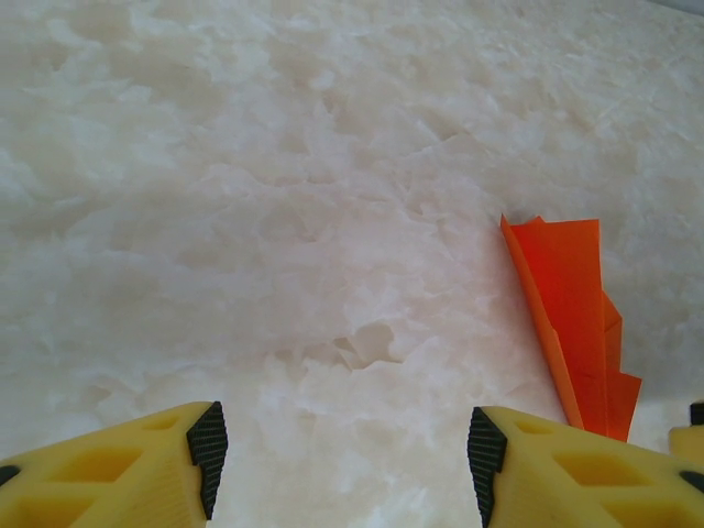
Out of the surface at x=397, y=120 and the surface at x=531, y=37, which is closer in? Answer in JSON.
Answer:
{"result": "surface at x=397, y=120"}
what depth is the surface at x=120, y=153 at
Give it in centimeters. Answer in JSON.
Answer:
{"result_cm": 26.1}
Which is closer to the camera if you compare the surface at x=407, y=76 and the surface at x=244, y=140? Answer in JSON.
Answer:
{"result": "surface at x=244, y=140"}
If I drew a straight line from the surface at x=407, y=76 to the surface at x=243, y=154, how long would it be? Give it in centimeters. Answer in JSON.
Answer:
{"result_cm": 16.6}
